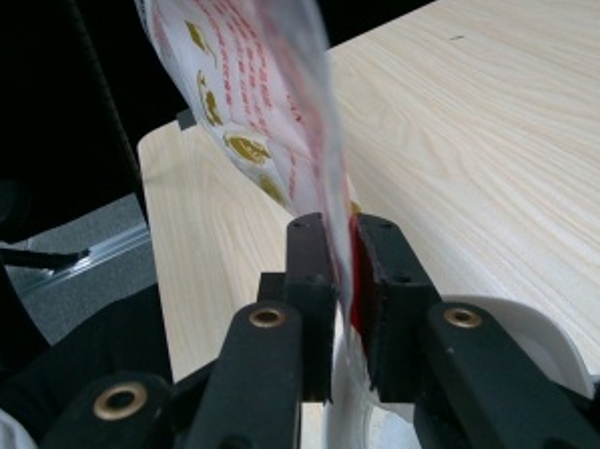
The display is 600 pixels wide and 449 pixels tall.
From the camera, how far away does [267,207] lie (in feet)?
1.22

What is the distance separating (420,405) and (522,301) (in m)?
0.20

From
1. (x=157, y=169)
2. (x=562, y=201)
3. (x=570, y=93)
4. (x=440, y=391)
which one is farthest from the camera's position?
(x=157, y=169)

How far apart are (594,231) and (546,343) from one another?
7.92 inches

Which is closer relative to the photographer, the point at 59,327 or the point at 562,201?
the point at 562,201

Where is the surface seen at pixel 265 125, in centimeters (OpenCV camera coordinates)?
(-1.2, -3.5, 15.5)

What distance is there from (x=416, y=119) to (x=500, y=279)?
0.19 m

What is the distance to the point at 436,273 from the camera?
0.917ft

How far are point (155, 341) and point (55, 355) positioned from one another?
107 millimetres

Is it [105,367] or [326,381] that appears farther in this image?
[105,367]

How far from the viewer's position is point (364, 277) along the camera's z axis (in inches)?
3.51

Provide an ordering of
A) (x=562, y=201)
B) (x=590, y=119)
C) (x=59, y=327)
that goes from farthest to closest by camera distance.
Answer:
(x=59, y=327), (x=590, y=119), (x=562, y=201)

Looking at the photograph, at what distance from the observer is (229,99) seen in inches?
6.41

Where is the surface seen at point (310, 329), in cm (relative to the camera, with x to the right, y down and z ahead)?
(0.2, 1.9, 7.9)

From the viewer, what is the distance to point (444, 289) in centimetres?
27.0

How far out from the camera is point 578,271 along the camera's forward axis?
0.828 feet

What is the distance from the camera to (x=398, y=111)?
41.3 cm

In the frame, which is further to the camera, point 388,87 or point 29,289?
point 29,289

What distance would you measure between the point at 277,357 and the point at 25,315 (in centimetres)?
52.6

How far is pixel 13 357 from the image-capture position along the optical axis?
493 mm

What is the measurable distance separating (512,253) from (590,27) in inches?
11.58

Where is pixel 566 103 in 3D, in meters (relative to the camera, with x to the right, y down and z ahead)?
(0.219, -0.100, 0.354)

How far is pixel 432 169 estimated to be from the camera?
0.35m
